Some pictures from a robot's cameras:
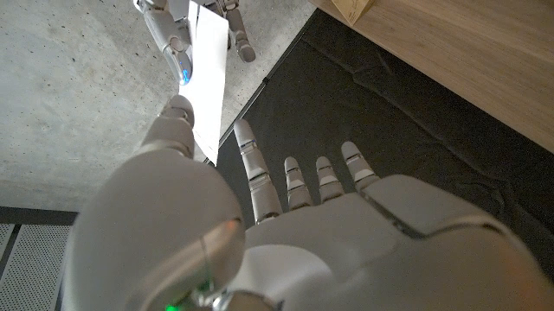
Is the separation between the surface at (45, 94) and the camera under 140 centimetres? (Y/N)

Y

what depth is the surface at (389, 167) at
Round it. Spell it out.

forty-six centimetres

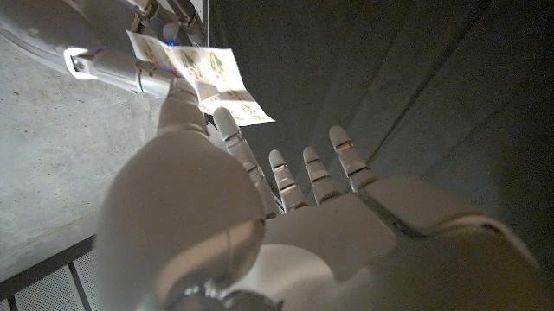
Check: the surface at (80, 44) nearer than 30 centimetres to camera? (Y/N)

Y

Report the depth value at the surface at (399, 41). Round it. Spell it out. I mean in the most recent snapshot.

thirty-six centimetres

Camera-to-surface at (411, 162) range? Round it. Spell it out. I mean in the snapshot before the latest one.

forty-four centimetres

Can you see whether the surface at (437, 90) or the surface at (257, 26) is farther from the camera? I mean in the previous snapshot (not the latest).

the surface at (257, 26)

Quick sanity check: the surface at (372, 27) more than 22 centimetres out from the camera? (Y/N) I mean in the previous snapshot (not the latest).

Y

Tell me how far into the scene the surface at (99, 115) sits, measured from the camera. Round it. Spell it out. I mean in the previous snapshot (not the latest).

seventy-nine centimetres

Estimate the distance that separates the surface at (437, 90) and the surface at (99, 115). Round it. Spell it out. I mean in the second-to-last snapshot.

one hundred fifteen centimetres

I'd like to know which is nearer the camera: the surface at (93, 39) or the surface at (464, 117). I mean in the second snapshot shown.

the surface at (93, 39)

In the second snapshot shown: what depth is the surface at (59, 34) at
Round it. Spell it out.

thirteen centimetres

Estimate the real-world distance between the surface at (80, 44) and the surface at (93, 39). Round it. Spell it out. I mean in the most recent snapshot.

one centimetre

